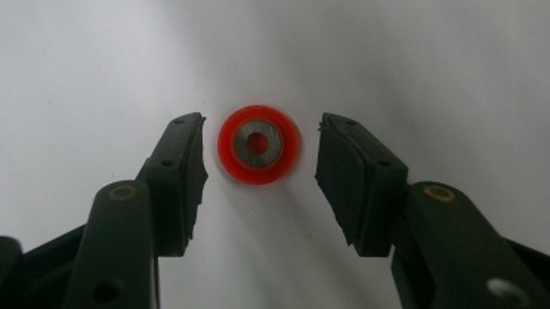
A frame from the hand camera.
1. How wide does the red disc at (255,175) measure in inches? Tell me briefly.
The red disc at (255,175): about 1.2 inches.
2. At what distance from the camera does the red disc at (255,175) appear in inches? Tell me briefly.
Depth: 4.6 inches.
